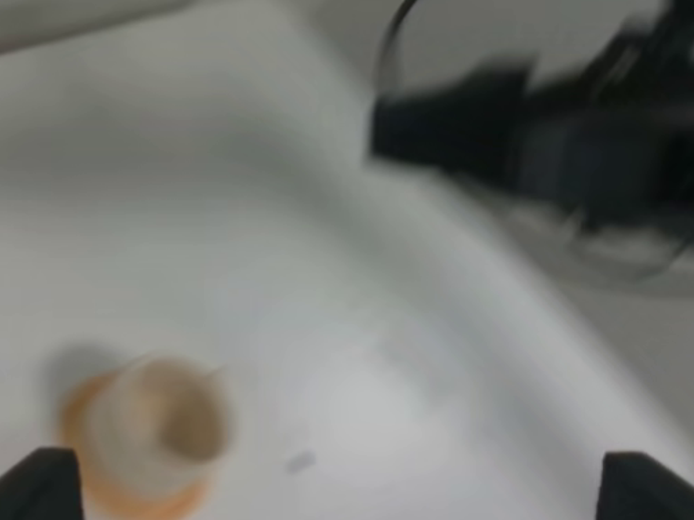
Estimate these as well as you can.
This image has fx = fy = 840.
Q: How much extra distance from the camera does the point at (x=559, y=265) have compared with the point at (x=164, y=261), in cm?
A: Something like 39.3cm.
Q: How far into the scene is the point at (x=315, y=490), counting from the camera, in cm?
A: I'd estimate 42.8cm.
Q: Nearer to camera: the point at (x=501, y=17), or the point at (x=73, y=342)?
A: That's the point at (x=73, y=342).
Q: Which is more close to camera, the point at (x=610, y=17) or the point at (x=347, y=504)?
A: The point at (x=347, y=504).
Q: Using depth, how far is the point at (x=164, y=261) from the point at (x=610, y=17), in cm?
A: It's about 51.8cm.
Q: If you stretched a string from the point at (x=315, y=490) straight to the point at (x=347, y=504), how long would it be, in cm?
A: Somewhere around 2.0cm.
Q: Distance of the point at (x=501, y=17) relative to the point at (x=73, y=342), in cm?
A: roughly 58.5cm
